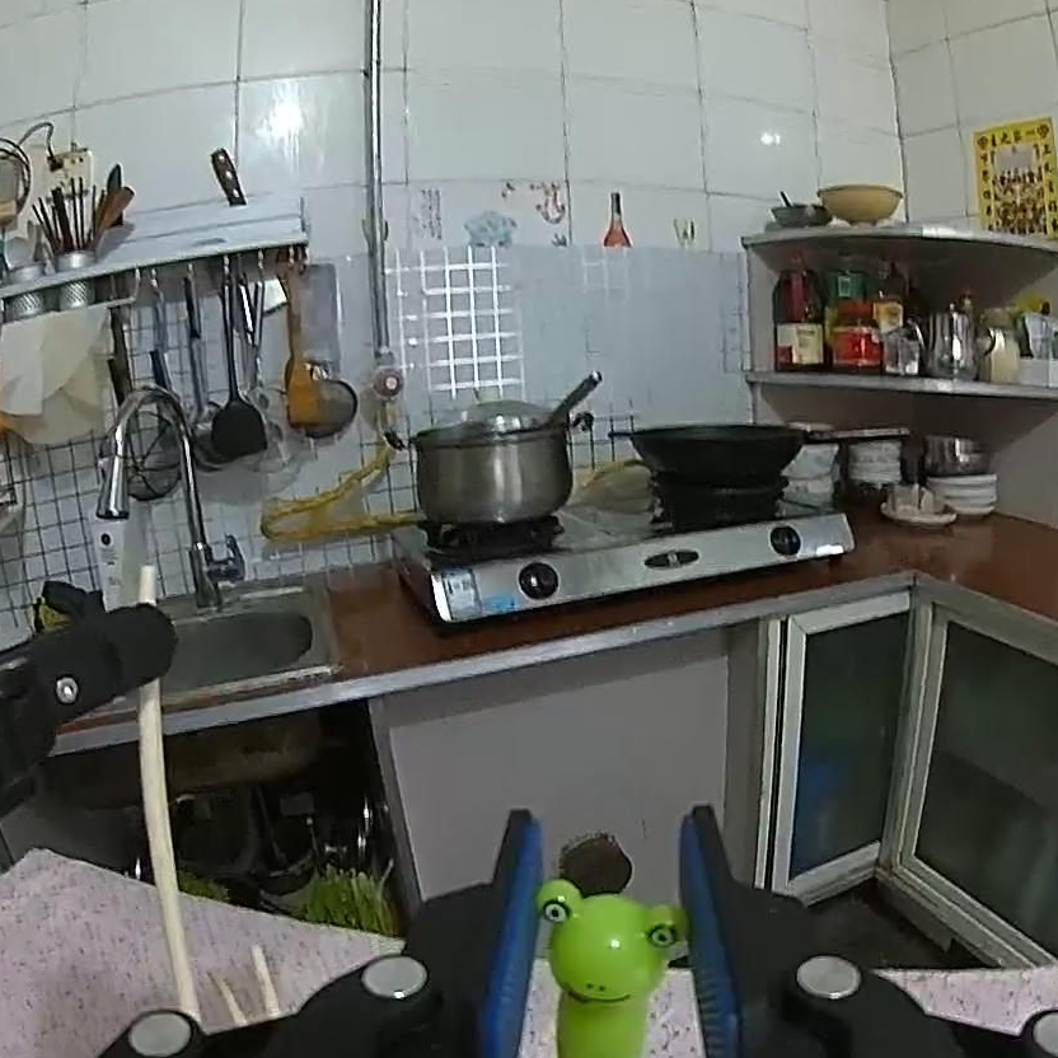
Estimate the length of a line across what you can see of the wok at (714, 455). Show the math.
Real span ≈ 27.5 cm
Edge pixels: (637, 455), (796, 455)
Span in the image = 796 − 637 = 159 px
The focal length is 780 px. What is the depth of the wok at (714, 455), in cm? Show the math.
Depth = focal length × real span ÷ span in the image = 780 × 27.5 ÷ 159 = 134.9 cm
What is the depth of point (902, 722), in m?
1.388
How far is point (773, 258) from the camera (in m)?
1.627
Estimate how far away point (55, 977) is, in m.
0.425
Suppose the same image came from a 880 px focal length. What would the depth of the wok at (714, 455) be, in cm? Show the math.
Depth = focal length × real span ÷ span in the image = 880 × 27.5 ÷ 159 = 152.2 cm
